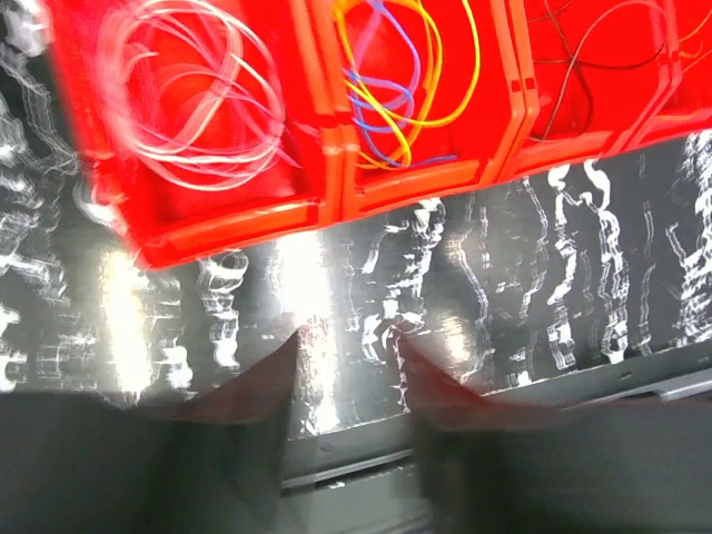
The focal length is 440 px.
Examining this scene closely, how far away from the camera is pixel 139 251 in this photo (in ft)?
0.797

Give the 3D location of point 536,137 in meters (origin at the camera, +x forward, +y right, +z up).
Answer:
(0.354, 0.147, 0.110)

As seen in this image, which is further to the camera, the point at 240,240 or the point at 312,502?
the point at 312,502

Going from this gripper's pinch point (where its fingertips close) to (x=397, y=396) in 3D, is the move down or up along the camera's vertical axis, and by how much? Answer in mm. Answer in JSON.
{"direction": "down", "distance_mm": 81}

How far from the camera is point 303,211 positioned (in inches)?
10.53

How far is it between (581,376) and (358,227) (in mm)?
257

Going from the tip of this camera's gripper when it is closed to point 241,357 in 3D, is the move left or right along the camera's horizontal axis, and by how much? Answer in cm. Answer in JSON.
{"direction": "left", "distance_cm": 2.5}

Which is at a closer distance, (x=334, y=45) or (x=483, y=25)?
(x=334, y=45)

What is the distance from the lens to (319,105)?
0.232 m

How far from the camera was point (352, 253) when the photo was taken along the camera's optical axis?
326 mm

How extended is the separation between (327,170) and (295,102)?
0.053 metres

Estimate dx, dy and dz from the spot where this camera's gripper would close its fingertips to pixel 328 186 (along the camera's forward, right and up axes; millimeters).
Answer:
(104, -15, 69)

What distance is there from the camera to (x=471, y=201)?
352 millimetres

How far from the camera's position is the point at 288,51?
0.244 metres

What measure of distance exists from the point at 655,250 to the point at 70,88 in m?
0.482

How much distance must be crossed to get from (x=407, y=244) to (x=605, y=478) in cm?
29.6

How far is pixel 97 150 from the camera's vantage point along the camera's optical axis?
0.686 ft

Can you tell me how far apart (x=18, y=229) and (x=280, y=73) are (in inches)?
7.39

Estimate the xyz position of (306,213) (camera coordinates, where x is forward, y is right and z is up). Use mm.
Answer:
(269, -32, 36)

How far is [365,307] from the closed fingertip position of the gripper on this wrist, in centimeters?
18.4

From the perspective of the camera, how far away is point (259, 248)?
0.306m

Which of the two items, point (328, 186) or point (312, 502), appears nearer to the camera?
point (328, 186)

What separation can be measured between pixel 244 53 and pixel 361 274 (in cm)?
17.2

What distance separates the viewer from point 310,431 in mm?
327

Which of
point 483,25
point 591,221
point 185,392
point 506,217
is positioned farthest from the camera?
point 591,221

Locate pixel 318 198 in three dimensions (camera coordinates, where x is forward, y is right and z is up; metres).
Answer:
(0.267, -0.024, 0.044)

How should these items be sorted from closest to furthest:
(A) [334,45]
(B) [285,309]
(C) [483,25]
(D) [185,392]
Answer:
1. (D) [185,392]
2. (A) [334,45]
3. (C) [483,25]
4. (B) [285,309]
